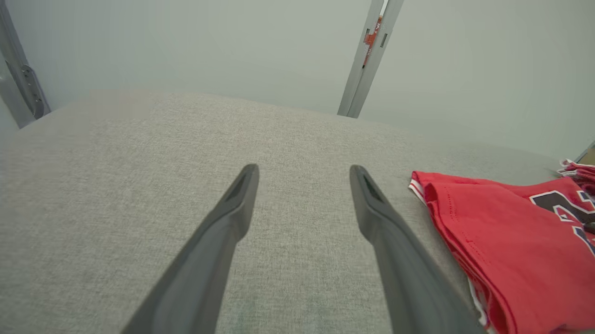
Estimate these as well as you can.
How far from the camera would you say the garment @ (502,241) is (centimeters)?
Close to 21.2 cm.
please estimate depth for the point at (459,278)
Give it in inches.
Somewhere near 7.6 in.
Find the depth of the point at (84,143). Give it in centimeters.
Close to 24.2 cm.
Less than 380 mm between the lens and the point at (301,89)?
No
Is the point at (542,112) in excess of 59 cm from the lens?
Yes
